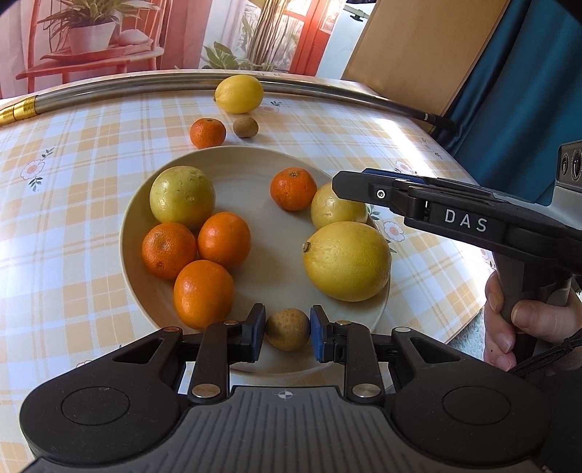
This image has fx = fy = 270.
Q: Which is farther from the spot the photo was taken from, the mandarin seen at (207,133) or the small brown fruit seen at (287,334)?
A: The mandarin.
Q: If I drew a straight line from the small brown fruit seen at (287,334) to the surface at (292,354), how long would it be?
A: 1.7 cm.
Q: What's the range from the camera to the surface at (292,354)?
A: 14.1 cm.
